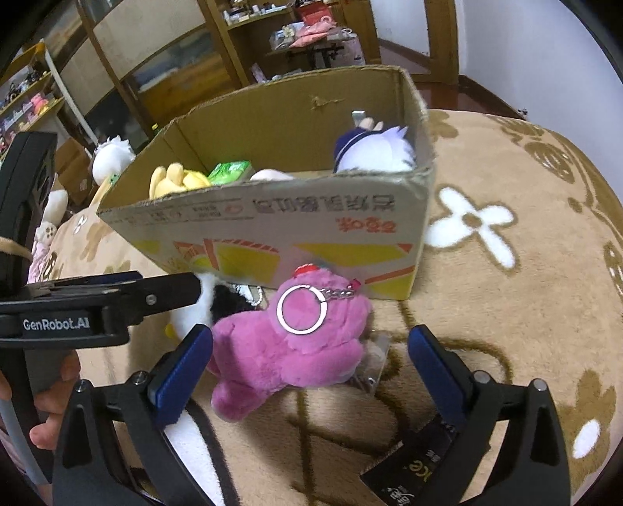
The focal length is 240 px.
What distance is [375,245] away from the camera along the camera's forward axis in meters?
0.105

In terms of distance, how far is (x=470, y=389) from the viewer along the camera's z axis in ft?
0.189

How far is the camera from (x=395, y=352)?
0.446ft

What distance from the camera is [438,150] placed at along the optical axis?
8.66 inches

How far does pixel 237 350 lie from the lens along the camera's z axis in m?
0.117

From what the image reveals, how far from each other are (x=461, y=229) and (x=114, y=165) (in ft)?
3.796

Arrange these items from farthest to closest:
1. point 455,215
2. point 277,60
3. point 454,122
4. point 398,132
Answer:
point 277,60 > point 454,122 > point 455,215 > point 398,132

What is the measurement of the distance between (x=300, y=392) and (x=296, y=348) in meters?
0.049

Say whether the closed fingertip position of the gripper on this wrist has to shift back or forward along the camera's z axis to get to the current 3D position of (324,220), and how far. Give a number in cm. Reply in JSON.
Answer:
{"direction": "back", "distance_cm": 3.2}

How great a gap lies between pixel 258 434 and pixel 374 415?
0.261 feet

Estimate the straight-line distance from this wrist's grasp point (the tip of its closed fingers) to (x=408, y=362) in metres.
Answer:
0.065

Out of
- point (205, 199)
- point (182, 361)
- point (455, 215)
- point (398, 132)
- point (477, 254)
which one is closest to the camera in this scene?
point (182, 361)

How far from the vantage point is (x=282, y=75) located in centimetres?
105.1

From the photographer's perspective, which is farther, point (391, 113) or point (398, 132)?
point (391, 113)

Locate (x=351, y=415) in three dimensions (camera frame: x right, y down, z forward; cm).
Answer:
(2.5, 9.6, 12.3)

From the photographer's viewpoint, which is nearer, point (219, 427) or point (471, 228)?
point (219, 427)

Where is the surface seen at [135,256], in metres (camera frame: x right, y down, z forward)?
(-0.245, -0.002, 0.270)

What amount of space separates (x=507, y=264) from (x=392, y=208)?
13.2 cm

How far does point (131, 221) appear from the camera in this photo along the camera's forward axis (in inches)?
5.23

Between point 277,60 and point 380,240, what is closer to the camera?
point 380,240

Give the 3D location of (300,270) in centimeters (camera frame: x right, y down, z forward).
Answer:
(-0.6, 0.6, 12.7)

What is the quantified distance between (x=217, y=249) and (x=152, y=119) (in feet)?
5.216

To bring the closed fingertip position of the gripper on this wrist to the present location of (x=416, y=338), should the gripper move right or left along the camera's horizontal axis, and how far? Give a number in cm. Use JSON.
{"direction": "right", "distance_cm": 4.6}

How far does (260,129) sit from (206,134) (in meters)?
0.067

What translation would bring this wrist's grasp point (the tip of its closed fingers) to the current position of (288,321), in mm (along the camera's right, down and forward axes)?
(-12, -5, -14)

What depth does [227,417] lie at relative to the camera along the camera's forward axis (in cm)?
11.1

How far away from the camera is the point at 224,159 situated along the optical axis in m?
0.250
